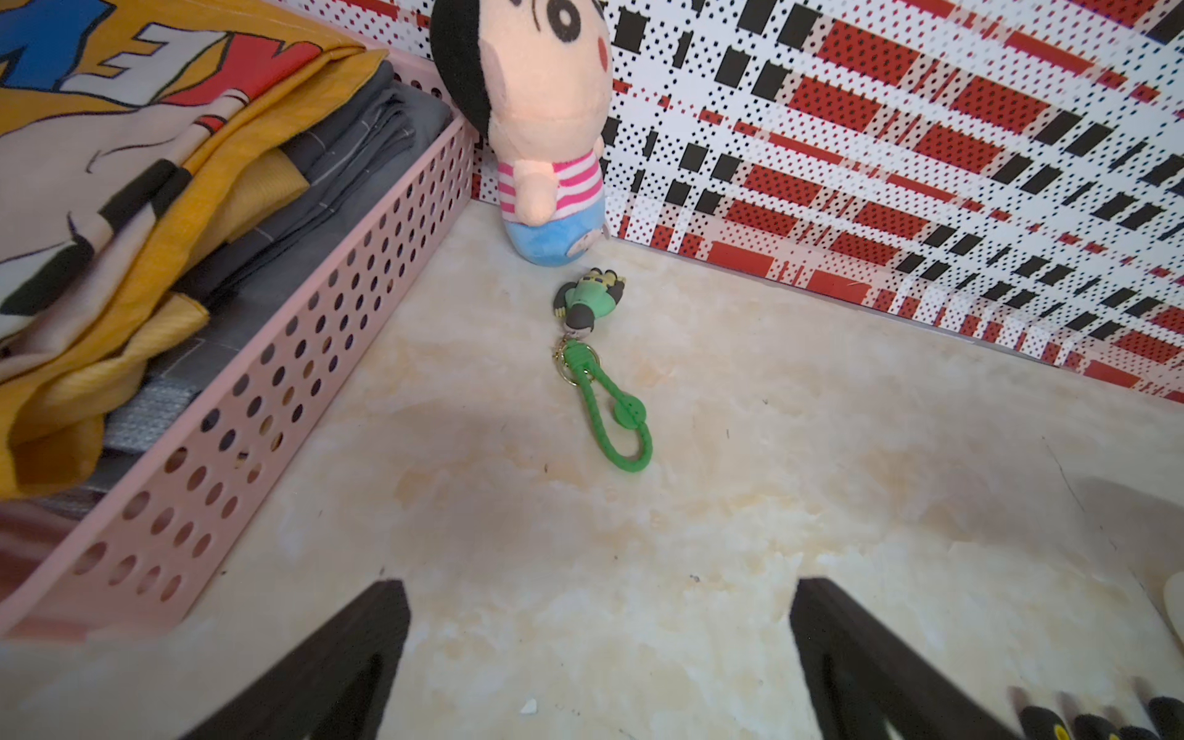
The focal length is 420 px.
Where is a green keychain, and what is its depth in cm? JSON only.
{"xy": [586, 301], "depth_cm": 29.6}
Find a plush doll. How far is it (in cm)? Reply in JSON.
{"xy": [524, 63], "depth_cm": 21.4}
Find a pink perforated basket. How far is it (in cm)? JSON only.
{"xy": [117, 576], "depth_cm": 12.9}
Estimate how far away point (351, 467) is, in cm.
21.6
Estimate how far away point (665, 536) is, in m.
0.240
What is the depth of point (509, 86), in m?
0.217
